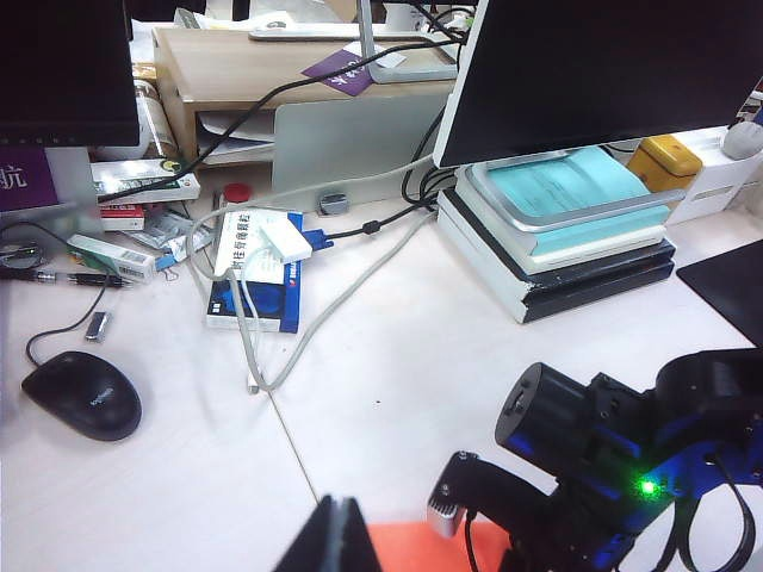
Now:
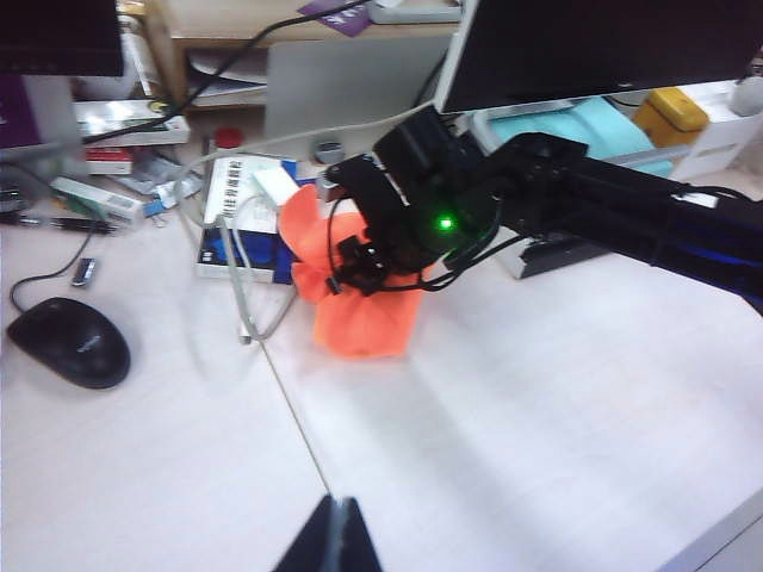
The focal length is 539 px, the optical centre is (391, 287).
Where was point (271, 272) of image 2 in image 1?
[278, 321]
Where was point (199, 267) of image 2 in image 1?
[209, 318]
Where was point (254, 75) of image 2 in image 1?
[262, 134]
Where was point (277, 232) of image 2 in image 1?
[284, 283]
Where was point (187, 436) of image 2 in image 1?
[196, 488]
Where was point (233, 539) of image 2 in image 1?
out of view
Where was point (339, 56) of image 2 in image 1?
[342, 115]
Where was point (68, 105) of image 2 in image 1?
[85, 167]
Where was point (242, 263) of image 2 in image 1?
[250, 314]
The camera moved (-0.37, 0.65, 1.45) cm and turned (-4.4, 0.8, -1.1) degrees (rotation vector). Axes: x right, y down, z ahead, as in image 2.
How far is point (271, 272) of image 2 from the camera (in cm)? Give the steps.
Match in image 1: (278, 321)
Lens distortion: small
With the camera's turn undone = (278, 321) rotated by (4.4, -0.8, 1.1) degrees = (270, 277)
Shift in y = 277 - 272 = 5 px, too small to triangulate
Depth by eye ~ 57.3 cm
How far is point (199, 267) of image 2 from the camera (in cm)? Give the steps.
Match in image 1: (209, 318)
Lens distortion: small
With the camera's turn undone = (209, 318) rotated by (4.4, -0.8, 1.1) degrees = (201, 273)
Shift in y = 273 - 267 = 6 px, too small to triangulate
Depth by eye ~ 55.7 cm
